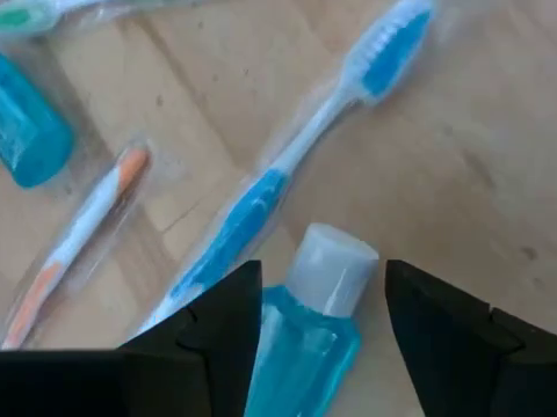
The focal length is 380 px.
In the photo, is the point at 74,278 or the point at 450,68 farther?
the point at 74,278

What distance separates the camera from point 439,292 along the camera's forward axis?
0.081 m

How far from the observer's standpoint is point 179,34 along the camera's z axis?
0.468 feet

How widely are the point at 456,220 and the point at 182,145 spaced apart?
0.100 meters

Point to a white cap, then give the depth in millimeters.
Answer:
(319, 302), 111 millimeters

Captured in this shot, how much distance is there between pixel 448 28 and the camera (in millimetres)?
106

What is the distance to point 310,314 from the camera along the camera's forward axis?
4.43 inches

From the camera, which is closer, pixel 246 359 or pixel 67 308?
pixel 246 359

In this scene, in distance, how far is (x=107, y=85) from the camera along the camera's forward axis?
0.519 ft

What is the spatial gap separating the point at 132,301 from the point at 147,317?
0.033ft

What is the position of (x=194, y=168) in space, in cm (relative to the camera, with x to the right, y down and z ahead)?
(-3.2, -1.5, 14.3)

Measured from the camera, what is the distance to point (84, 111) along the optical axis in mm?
165

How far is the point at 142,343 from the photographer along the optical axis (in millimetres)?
60

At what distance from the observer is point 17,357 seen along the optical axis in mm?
35

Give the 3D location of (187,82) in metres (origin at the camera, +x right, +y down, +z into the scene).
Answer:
(-0.034, -0.047, 0.142)

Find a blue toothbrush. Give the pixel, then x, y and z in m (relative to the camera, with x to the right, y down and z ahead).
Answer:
(286,174), at (0.003, -0.011, 0.126)

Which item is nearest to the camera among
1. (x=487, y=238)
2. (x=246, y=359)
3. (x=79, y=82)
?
(x=246, y=359)

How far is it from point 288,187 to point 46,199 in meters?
0.123

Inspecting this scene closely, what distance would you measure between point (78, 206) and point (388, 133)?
137 millimetres
